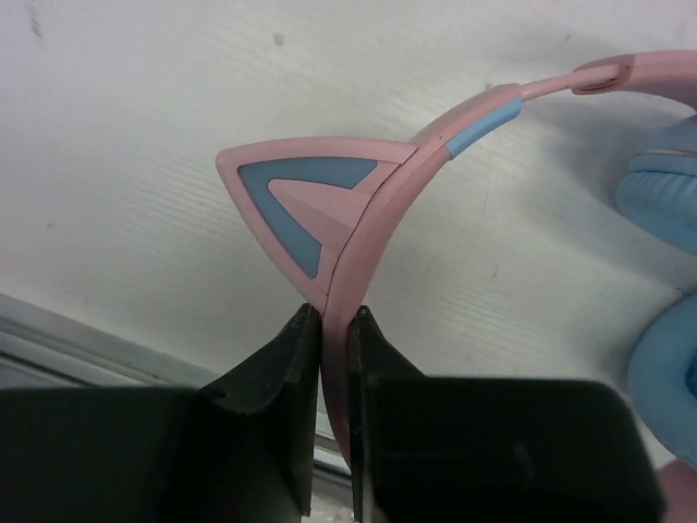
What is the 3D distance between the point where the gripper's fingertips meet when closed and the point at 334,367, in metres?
0.027

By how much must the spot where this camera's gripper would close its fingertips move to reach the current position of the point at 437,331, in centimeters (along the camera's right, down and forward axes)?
(4.7, 1.5, 5.5)

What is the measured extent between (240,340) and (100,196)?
91mm

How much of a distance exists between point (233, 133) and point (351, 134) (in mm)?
51

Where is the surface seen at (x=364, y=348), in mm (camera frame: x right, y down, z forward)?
(3, 19, 100)

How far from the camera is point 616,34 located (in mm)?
177

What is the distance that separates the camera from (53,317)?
0.201 m

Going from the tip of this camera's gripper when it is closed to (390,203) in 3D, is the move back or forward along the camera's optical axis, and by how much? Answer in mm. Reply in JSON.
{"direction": "back", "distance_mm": 33}

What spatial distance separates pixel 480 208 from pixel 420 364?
0.080 metres

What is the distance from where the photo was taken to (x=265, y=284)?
19.9 cm

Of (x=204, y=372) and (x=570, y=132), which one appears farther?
(x=204, y=372)

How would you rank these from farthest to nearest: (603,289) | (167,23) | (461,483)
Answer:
(603,289) > (167,23) > (461,483)

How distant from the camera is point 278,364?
91mm

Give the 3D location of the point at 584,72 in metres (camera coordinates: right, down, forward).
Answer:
(0.065, -0.054, 0.117)

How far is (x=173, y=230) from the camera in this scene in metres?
0.193

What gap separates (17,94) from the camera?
18.0cm

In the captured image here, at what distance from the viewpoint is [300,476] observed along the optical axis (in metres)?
0.086

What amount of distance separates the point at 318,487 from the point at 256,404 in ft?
0.588

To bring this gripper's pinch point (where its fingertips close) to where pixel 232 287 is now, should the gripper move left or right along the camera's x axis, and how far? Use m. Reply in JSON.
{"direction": "left", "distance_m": 0.050}

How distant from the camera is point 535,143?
18.6 centimetres

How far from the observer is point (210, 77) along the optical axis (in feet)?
0.588

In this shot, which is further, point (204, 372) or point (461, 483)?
point (204, 372)

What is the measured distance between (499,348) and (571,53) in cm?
13.5

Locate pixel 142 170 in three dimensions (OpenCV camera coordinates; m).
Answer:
(-0.093, -0.043, 0.187)

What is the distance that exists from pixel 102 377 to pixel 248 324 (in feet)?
0.257

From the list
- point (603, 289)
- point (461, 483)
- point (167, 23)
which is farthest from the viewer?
point (603, 289)

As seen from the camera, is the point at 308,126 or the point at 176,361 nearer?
the point at 308,126
